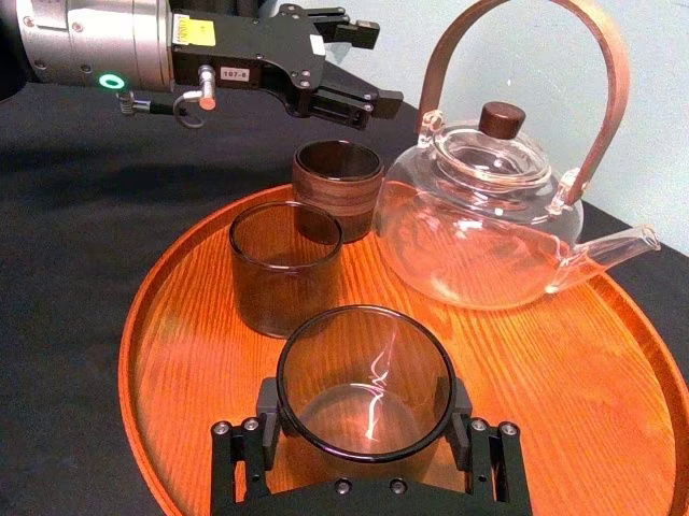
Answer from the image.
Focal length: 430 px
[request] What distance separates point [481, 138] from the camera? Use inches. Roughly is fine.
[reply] 11
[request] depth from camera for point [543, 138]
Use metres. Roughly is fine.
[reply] 0.48
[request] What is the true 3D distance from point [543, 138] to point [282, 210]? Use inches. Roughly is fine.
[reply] 13
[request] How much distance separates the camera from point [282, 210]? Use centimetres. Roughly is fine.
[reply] 29
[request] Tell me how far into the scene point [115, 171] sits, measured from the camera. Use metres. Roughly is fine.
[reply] 0.41
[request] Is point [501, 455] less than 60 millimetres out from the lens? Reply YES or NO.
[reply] NO
